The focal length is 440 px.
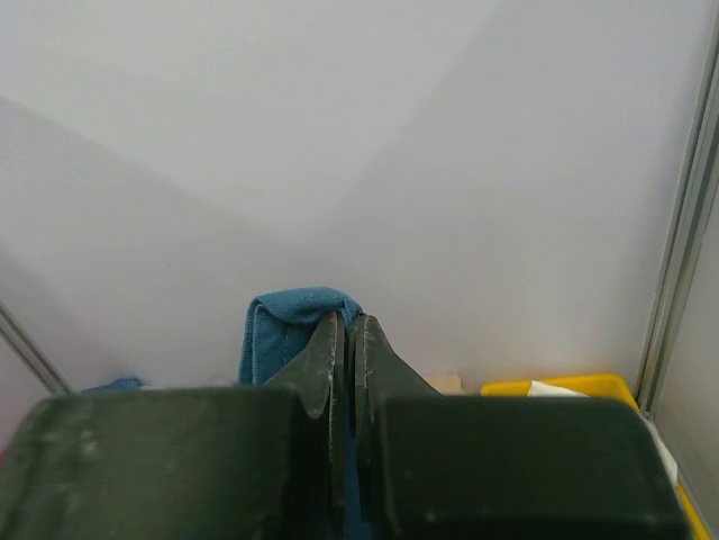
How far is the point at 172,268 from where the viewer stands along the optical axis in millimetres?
762

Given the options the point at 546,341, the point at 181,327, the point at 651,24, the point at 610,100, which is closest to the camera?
the point at 651,24

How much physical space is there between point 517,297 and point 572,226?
0.478 ft

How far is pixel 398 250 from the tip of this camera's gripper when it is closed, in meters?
0.550

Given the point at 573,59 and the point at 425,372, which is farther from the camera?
the point at 425,372

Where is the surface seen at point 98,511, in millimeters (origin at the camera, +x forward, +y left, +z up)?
(29, 18, -16)

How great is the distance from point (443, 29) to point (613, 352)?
608mm

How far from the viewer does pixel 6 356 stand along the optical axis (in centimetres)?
86.9

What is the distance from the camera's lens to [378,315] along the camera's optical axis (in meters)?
0.774

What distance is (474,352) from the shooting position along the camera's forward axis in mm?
800

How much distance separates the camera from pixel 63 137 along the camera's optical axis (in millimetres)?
644

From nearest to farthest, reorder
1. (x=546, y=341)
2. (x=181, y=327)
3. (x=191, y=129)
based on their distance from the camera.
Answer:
1. (x=191, y=129)
2. (x=546, y=341)
3. (x=181, y=327)

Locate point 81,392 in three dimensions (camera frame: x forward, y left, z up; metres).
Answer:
(0.976, 0.627, -0.275)

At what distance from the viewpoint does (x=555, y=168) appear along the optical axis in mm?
592

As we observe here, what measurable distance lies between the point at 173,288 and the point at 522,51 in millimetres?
662

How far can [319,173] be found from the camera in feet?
2.084

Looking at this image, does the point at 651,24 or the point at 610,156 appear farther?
the point at 610,156

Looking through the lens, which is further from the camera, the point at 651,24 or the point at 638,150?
the point at 638,150

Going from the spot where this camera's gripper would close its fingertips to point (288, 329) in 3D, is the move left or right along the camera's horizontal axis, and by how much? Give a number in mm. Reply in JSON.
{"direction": "left", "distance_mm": 20}

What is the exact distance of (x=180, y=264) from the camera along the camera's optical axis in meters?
0.756

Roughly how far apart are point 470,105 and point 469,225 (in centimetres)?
17.5

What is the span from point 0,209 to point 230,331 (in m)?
0.430

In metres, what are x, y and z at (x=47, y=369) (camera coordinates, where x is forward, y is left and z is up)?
(0.934, 0.672, -0.215)

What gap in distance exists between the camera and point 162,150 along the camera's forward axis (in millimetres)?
641

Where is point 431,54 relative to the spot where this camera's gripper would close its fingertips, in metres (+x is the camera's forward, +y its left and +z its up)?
(0.382, -0.089, 0.278)

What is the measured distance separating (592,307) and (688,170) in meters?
0.247

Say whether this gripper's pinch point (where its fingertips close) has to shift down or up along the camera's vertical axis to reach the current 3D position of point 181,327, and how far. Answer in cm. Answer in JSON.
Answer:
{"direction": "down", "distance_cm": 9.4}
